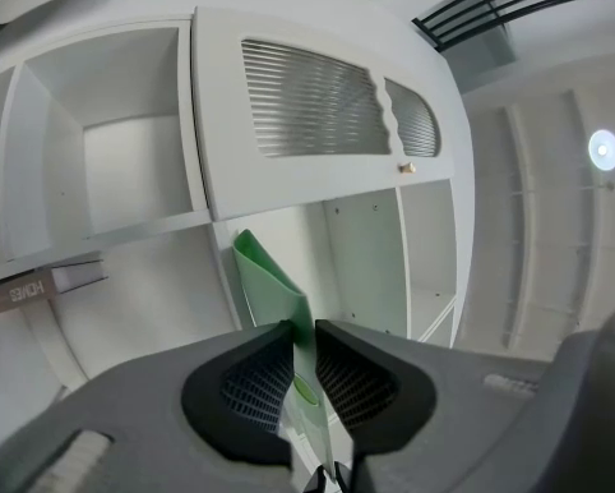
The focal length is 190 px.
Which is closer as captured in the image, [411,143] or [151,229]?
[151,229]

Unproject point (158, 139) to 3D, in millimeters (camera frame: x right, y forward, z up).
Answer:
(-325, 320, 224)

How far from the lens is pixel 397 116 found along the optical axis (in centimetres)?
32.8

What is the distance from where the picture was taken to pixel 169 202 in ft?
1.16

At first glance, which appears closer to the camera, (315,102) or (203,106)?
(203,106)

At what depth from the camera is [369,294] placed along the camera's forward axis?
19.39 inches

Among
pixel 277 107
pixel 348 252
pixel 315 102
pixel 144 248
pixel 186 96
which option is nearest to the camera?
pixel 186 96

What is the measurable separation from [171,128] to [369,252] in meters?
0.54

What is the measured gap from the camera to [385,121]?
0.994 ft

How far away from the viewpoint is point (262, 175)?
198 millimetres

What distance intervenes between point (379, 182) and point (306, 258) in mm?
308

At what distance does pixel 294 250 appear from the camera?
20.49 inches

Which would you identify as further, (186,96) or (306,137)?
(306,137)

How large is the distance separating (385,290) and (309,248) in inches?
9.15

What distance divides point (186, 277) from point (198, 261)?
0.150 feet

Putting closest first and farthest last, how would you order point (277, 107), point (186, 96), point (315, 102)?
1. point (186, 96)
2. point (277, 107)
3. point (315, 102)

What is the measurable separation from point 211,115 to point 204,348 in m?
0.21

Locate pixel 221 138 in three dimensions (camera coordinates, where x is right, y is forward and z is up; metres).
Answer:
(-0.090, 0.172, 0.110)

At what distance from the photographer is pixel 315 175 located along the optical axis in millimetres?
232

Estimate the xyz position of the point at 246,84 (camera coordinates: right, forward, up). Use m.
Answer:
(-0.073, 0.177, 0.188)

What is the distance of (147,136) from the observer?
0.30 metres

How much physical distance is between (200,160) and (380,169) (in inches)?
10.63

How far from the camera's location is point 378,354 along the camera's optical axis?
0.238ft
